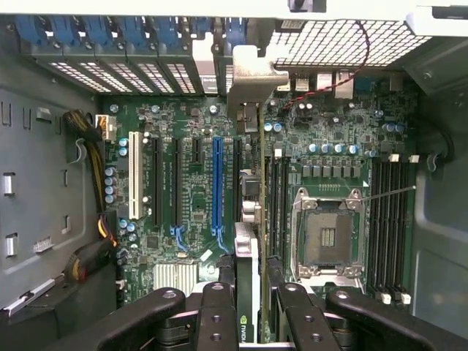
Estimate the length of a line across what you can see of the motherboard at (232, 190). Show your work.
True size: about 30.8 cm
Edge pixels: (107, 195), (409, 185)
Size in the image = sqrt((409 - 107)^2 + (195 - 185)^2) = 302 px
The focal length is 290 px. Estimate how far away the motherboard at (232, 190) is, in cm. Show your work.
Distance = focal length * true size / size in the image = 290 * 30.8 / 302 = 29.6 cm
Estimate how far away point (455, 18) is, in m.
0.160
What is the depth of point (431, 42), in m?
0.198
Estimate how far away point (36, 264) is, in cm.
20.1
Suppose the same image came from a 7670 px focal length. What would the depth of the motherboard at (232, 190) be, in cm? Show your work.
Distance = focal length * true size / size in the image = 7670 * 30.8 / 302 = 782.2 cm
